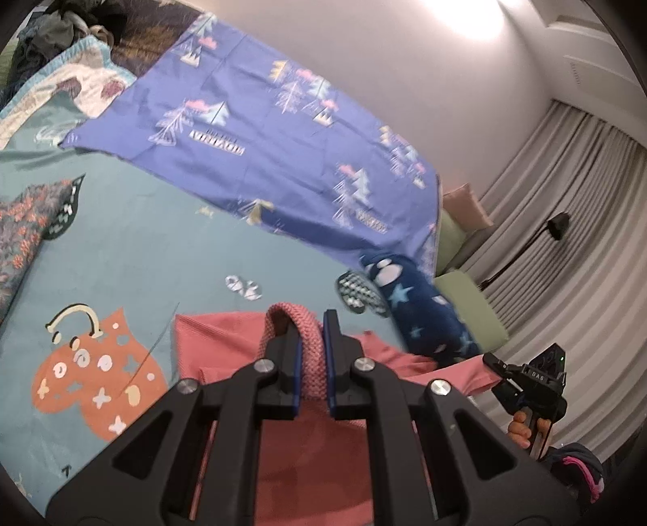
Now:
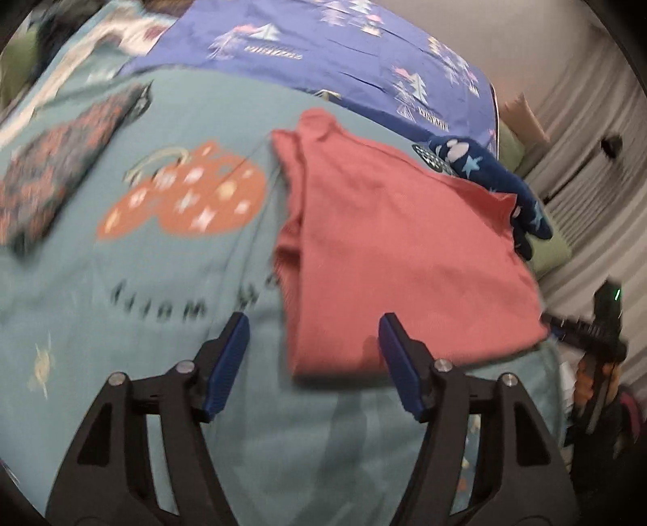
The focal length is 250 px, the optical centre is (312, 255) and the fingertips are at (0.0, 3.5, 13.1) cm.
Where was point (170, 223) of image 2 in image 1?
[91, 419]
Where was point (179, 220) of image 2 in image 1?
[98, 420]
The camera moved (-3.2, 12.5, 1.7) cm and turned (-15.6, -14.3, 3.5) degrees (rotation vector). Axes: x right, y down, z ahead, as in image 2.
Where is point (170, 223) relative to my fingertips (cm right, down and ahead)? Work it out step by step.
In image 1: (91, 419)
Lens distortion: too large to triangulate
Depth ≈ 15.6 cm
Right of the camera ≈ -10.1 cm
Down from the camera ≈ -2.3 cm
Offset = (right, down, depth) − fingertips = (-10.1, -2.3, 15.6) − (0.0, 3.5, 13.1) = (-10.1, -5.8, 2.5) cm
Between the fingers? no
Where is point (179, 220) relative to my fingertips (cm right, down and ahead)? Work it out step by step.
In image 1: (98, 420)
Lens distortion: too large to triangulate
Depth ≈ 15.8 cm
Right of the camera ≈ -9.4 cm
Down from the camera ≈ -2.5 cm
Offset = (right, down, depth) − fingertips = (-9.4, -2.5, 15.8) − (0.0, 3.5, 13.1) = (-9.4, -6.0, 2.7) cm
Between the fingers? no
